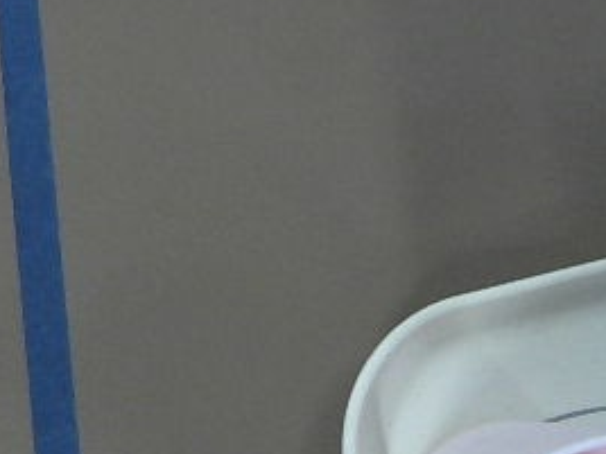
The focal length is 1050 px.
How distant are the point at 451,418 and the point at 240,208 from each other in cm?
7.3

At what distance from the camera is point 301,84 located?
10.29 inches

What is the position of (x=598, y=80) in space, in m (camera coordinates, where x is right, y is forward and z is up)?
(0.077, 0.269, 0.038)

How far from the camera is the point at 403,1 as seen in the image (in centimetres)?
26.5

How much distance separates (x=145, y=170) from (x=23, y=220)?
3.0 centimetres

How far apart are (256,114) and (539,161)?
7.3cm

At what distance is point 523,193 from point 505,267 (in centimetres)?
2.0

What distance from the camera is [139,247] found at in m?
0.256

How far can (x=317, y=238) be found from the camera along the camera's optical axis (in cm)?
26.0

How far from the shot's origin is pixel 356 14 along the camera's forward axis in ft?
0.864

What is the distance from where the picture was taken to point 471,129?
265mm

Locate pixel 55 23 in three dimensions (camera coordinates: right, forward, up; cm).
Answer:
(-6.0, 25.6, 4.9)

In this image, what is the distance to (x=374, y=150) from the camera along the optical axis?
0.861 feet

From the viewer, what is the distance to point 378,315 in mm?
261

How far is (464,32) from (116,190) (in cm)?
9.6

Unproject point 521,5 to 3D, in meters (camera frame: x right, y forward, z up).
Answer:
(0.057, 0.267, 0.058)

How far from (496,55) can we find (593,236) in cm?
5.3

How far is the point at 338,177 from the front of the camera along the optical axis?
26.1 cm
